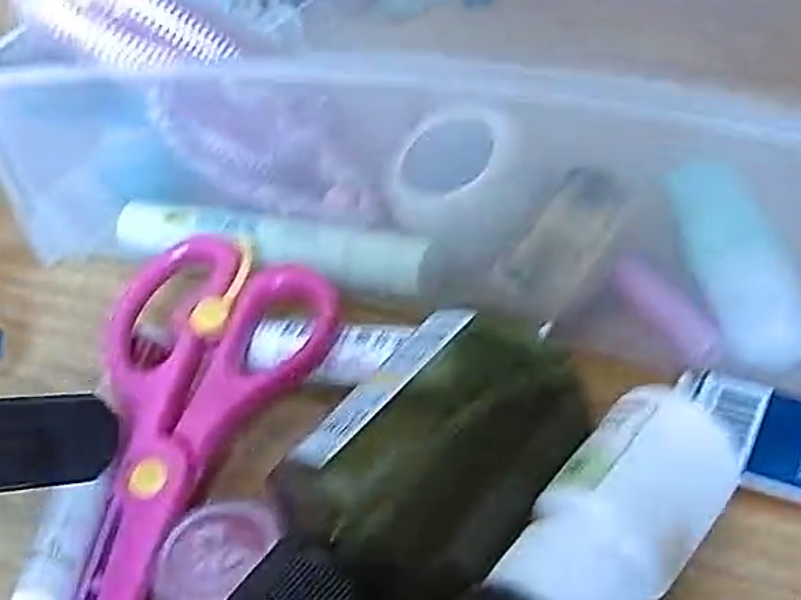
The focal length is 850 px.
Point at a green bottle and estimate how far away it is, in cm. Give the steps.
Position in the image: (425, 472)
Opposite edges: (367, 381), (519, 531)
Size in pixels = √((519 − 367)² + (531 − 381)²) = 214 px
True size ≈ 3.8 cm
Distance = focal length × true size / size in pixels = 850 × 3.8 / 214 = 15.1 cm
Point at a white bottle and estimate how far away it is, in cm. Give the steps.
Position in the image: (646, 485)
Opposite edges: (557, 475), (678, 576)
Size in pixels = √((678 − 557)² + (576 − 475)²) = 158 px
True size ≈ 2.8 cm
Distance = focal length × true size / size in pixels = 850 × 2.8 / 158 = 15.1 cm
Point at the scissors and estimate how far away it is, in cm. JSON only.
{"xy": [188, 391], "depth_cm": 19.2}
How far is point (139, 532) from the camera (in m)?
0.169
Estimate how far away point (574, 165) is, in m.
0.162
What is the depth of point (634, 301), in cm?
18.6
